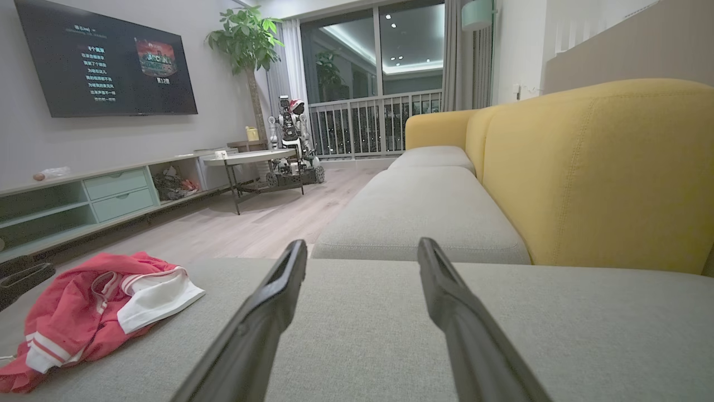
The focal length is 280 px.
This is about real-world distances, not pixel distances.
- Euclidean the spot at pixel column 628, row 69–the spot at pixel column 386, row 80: 3.49 m
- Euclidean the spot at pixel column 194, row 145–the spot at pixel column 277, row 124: 0.88 m
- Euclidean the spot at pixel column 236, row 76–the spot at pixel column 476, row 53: 2.95 m
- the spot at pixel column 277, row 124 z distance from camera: 3.05 m
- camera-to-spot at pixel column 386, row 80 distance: 3.89 m
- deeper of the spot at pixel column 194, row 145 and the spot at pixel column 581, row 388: the spot at pixel column 194, row 145
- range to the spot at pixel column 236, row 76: 3.40 m
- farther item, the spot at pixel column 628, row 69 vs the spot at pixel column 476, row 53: the spot at pixel column 476, row 53
